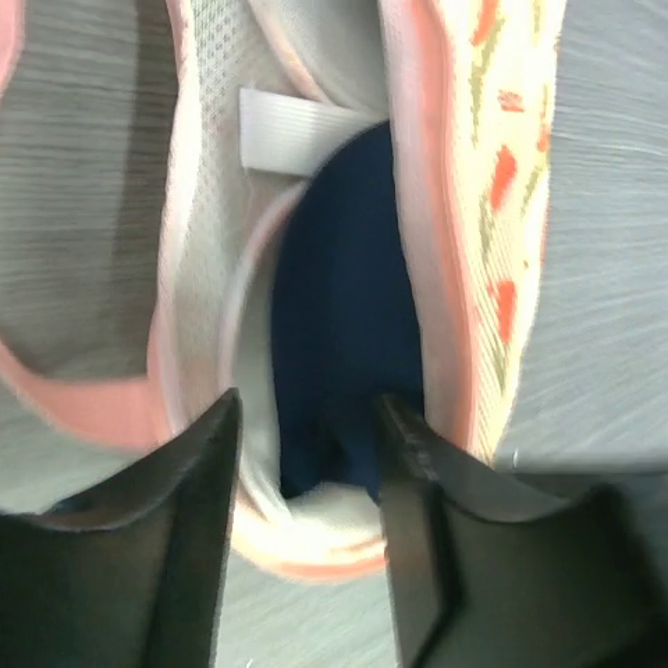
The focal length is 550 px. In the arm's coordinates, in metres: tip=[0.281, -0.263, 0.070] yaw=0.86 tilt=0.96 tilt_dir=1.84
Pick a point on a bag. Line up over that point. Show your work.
Bag: at (281, 77)
Where the gripper would land: (211, 371)
Offset right in the picture ≈ 0.015 m
Offset up in the picture ≈ 0.096 m
Picture right, in the arm's axes = (cos(yaw), sin(yaw)) = (cos(0.86), sin(0.86)) = (0.652, 0.758)
Picture up, in the arm's axes = (-sin(yaw), cos(yaw)) = (-0.758, 0.652)
Move = offset right × picture right + offset up × picture up = 0.015 × (0.652, 0.758) + 0.096 × (-0.758, 0.652) = (-0.063, 0.074) m
New position = tip + move = (0.281, -0.263) + (-0.063, 0.074) = (0.218, -0.189) m
Length of the move = √((-0.063)² + 0.074²) = 0.097 m
Lined up to begin with (within 0.02 m)? 0.097 ≥ 0.02, so no
